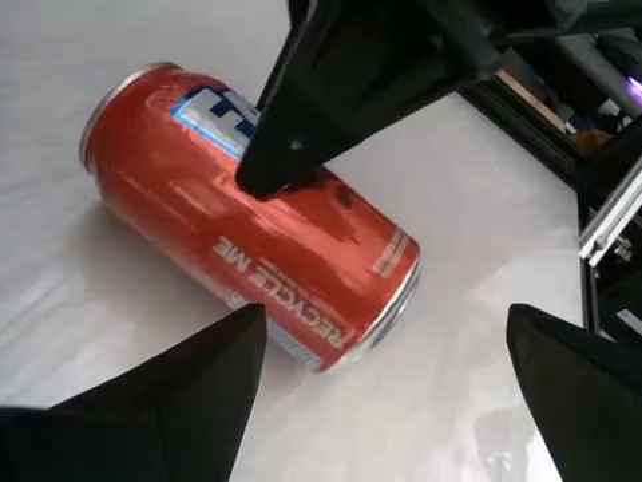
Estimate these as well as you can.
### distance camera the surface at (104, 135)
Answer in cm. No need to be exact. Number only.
14

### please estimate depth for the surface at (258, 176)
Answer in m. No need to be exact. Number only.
0.14

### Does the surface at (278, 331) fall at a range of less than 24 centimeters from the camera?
Yes.

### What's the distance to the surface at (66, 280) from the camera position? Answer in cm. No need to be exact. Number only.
16

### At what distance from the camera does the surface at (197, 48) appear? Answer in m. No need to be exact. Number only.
0.27

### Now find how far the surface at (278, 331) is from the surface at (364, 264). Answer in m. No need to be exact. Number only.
0.04

